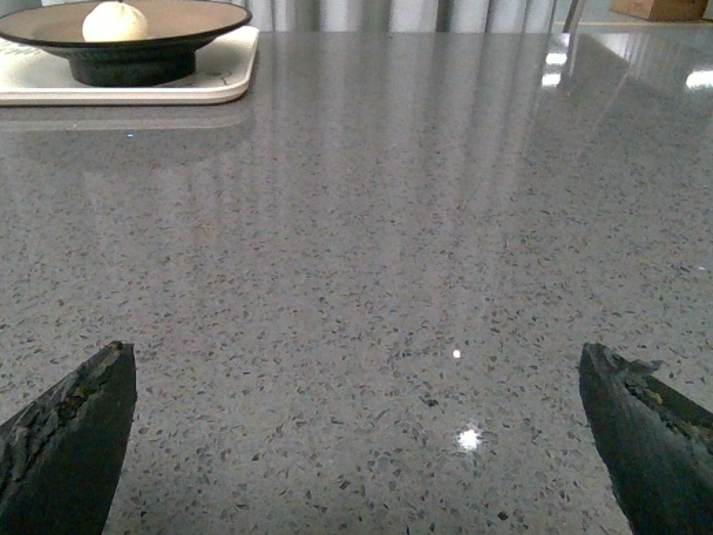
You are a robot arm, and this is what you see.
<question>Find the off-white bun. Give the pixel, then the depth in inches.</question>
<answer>x=114, y=19, 18 in</answer>
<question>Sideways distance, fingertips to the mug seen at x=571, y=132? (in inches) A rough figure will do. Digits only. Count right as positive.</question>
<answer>Not visible</answer>
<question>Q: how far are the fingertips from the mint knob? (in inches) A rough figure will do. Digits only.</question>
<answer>Can't see any mint knob</answer>
